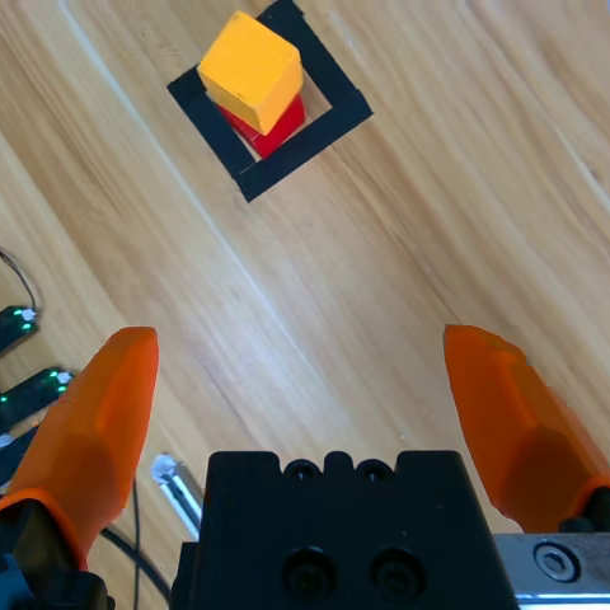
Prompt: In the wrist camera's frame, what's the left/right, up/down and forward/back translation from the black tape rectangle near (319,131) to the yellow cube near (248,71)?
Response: 0.043 m to the left, 0.003 m up, 0.076 m back.

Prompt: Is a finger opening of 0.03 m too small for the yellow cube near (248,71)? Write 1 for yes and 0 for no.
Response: 1

